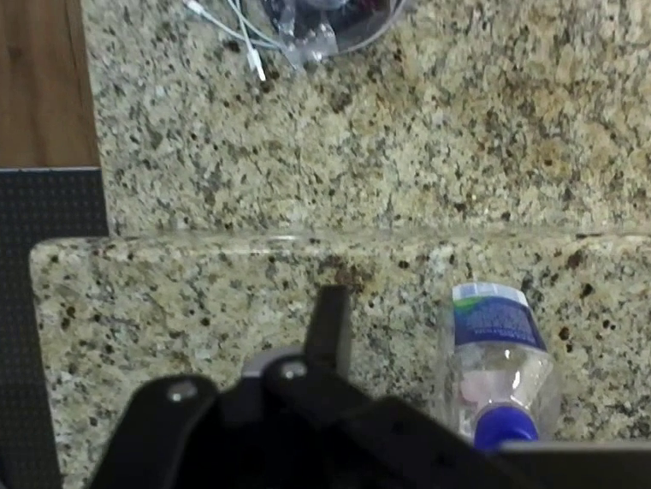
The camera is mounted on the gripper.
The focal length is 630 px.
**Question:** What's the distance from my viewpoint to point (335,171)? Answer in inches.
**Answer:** 21.6 in

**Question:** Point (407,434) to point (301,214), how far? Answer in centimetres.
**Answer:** 47.6 cm

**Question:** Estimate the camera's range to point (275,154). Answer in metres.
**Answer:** 0.554 m

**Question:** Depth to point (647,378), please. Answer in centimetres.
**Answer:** 42.4 cm

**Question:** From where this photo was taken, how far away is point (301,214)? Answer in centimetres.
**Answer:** 56.2 cm

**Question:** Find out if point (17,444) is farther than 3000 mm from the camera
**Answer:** nope

